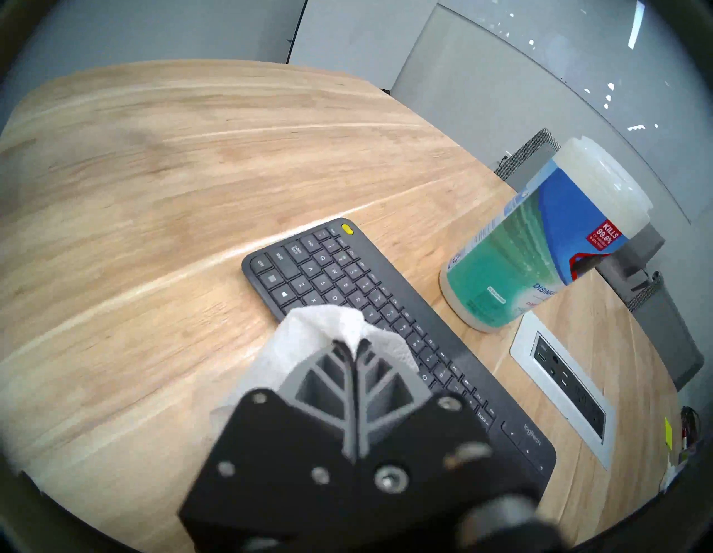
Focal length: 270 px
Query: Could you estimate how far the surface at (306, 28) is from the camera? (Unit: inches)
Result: roughly 56.8 inches
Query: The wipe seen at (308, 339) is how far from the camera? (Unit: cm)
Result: roughly 13.5 centimetres
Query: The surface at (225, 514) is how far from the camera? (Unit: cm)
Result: roughly 3.8 centimetres
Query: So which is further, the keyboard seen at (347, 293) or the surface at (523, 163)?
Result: the surface at (523, 163)
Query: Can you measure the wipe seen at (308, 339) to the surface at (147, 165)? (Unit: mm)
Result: roughly 284 millimetres
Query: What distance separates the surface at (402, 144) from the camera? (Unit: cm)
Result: roughly 58.3 centimetres
